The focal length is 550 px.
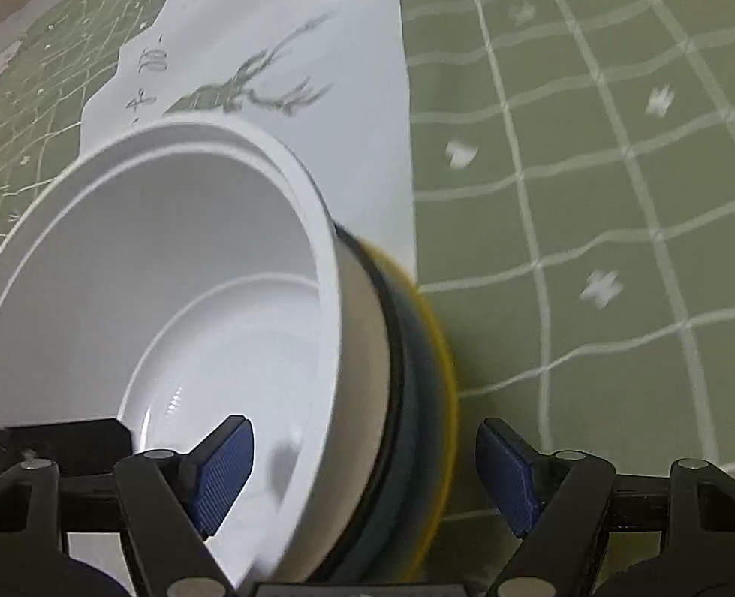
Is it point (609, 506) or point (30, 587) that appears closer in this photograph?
point (30, 587)

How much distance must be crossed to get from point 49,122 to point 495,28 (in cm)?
48.5

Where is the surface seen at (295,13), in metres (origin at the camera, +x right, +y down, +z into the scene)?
(-0.055, -0.221, 0.394)

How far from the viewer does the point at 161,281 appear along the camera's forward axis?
0.514 ft

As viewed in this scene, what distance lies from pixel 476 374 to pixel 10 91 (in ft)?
2.925

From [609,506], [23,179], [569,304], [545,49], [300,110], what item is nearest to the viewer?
[609,506]

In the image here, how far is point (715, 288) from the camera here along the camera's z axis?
16.8 cm

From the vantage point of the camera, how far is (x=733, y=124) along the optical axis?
0.192m

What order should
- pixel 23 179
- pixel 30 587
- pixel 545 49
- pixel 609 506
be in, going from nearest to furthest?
pixel 30 587 → pixel 609 506 → pixel 545 49 → pixel 23 179

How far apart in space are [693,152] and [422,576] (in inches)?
7.55

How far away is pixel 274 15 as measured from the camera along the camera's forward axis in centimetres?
40.7

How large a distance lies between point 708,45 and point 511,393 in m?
0.196

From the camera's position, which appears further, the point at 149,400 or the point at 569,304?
the point at 569,304

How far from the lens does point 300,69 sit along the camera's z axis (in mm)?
342

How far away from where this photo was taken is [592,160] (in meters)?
0.220

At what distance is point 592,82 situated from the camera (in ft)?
0.791

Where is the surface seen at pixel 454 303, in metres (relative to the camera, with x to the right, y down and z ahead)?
(0.033, 0.002, 0.213)

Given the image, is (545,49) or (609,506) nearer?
(609,506)

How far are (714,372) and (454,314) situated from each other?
0.323 ft

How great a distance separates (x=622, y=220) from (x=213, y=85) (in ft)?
1.015

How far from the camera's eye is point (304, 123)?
0.309m

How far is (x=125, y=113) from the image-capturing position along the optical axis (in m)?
0.433

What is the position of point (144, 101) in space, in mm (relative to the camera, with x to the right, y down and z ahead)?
(-189, -167, 431)
